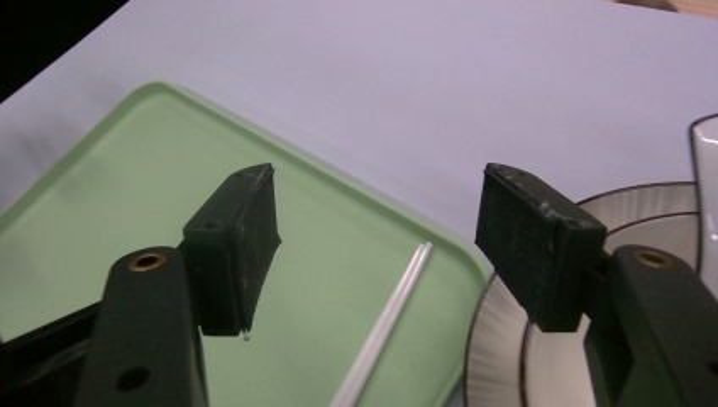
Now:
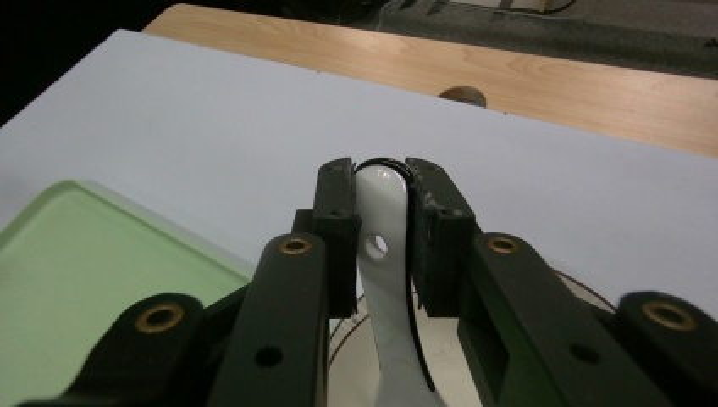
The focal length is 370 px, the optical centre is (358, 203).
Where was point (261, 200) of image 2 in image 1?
[376, 115]
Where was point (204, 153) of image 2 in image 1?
[306, 62]
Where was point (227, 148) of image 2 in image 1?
[334, 57]
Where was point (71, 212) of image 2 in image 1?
[161, 116]
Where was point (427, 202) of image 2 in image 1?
on the gripper
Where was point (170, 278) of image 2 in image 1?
hidden
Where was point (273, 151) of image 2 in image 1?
[390, 62]
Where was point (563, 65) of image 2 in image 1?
out of view
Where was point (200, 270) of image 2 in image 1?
[303, 185]
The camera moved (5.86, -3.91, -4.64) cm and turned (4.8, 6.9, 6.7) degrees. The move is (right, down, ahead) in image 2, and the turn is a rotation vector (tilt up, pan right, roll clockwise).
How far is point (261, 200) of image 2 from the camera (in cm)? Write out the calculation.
Same point in image 1: (376, 115)
Lens distortion: small
Corrected for the turn = (376, 115) rotated by (-4.8, -6.9, -6.7) degrees = (323, 148)
Shift in x = 323 - 261 = 62 px
Pixels from centre = 323 - 358 = -35 px
Depth = (focal length * move right - pixels from centre * move ahead) / shift = (370 * 5.86 - (-35) * (-4.64)) / 62 = (2168.2 - 162.4) / 62 = 2005.8 / 62 = 32.4 cm
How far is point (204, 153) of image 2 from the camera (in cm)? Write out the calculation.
Same point in image 1: (306, 62)
Lens distortion: small
Corrected for the turn = (306, 62) rotated by (-4.8, -6.9, -6.7) degrees = (247, 103)
Shift in y = 103 - 153 = -50 px
Pixels from centre = 103 - 203 = -100 px
Depth = (focal length * move down - pixels from centre * move ahead) / shift = (370 * (-3.91) - (-100) * (-4.64)) / (-50) = (-1446.7 - 464) / (-50) = -1910.7 / (-50) = 38.2 cm
